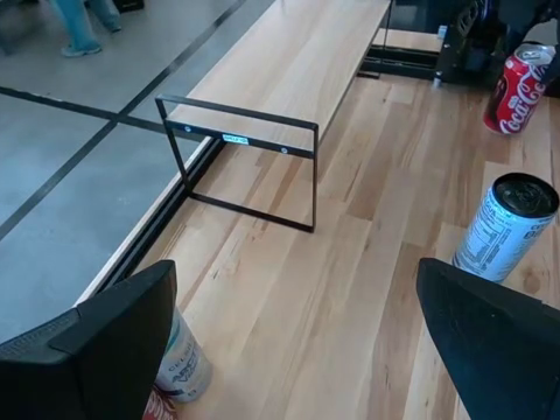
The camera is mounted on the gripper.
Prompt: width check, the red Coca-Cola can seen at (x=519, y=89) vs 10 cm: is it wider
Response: no

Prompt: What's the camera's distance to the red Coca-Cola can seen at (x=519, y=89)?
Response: That's 55.4 cm.

